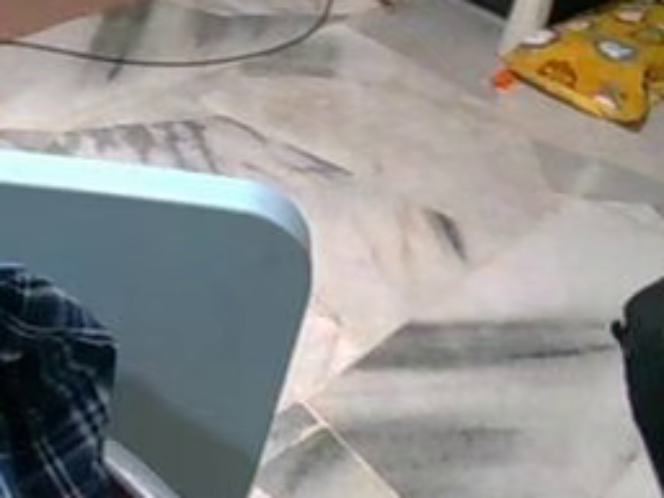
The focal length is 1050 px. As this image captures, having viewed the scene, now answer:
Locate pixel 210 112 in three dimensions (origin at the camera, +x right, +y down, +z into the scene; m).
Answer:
(-0.189, -0.210, 1.611)

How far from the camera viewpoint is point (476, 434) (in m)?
1.193

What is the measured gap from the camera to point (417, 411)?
1207mm

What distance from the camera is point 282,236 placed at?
42.9cm

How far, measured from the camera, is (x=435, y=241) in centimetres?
144.9

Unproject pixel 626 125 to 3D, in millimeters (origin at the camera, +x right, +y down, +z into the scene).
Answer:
(460, -195, 1730)

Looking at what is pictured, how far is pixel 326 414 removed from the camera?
1184 mm

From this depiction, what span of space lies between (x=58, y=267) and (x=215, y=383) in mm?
86

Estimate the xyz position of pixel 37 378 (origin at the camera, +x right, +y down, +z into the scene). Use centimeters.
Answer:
(-9.4, 4.1, 32.7)

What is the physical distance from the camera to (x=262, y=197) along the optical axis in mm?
436

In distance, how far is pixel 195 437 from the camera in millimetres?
468

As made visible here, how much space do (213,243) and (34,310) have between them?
124 millimetres

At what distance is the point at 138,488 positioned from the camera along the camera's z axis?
1.179ft

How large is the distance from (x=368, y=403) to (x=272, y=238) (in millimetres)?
801

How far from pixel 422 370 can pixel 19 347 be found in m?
0.968

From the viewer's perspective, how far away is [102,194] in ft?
1.377
